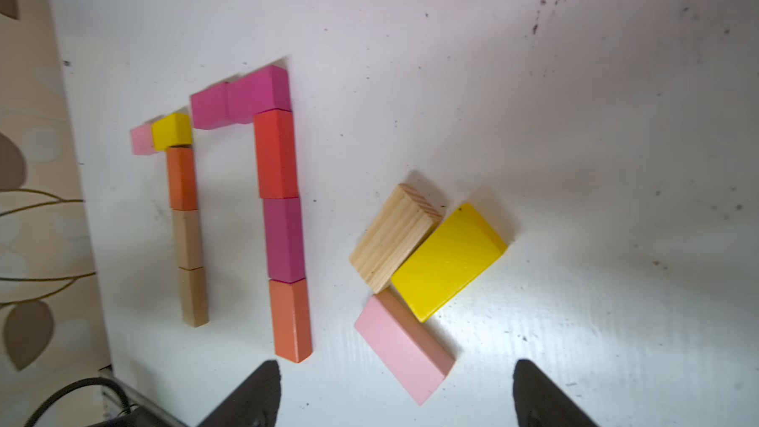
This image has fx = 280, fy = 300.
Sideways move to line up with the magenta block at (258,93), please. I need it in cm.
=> 10.0 to the left
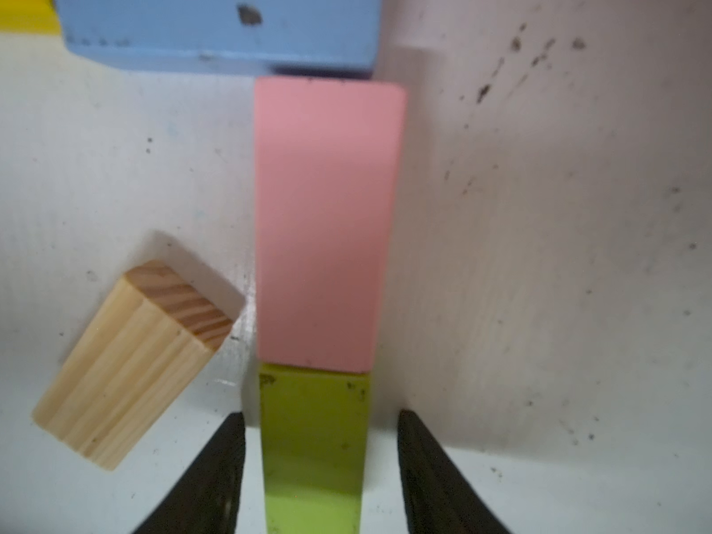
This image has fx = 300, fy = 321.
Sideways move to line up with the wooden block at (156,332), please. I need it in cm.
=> 4.3 to the left
